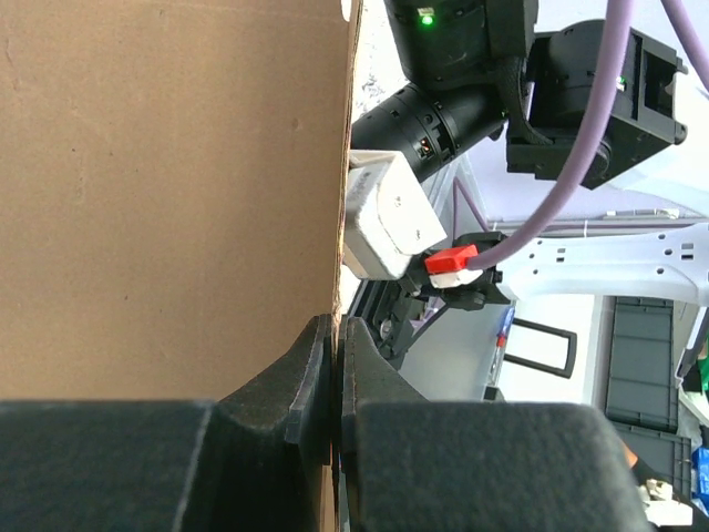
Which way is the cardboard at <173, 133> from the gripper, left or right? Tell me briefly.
left
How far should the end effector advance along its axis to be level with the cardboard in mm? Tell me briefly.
About 68 millimeters.
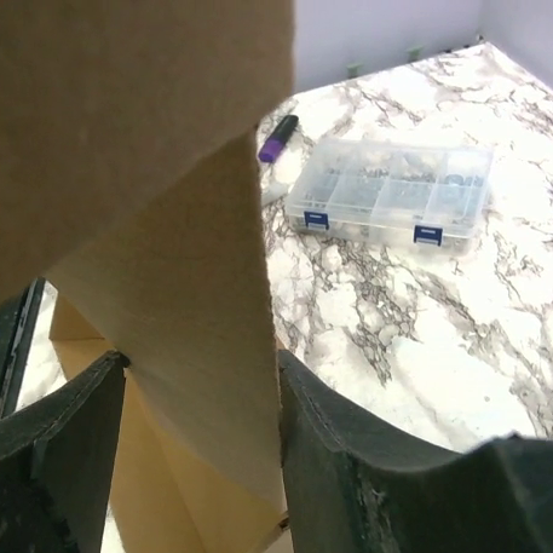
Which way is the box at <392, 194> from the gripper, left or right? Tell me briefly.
right
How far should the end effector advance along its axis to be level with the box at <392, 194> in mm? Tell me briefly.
About 327 millimeters.
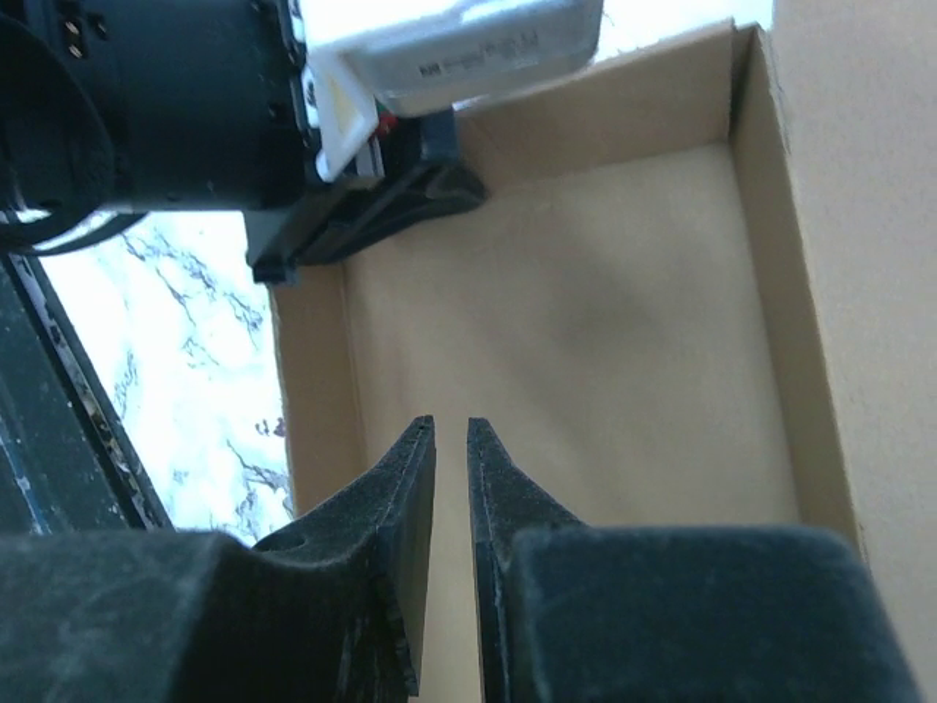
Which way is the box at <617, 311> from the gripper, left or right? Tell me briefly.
right
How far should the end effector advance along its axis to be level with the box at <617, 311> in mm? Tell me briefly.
About 83 millimeters.
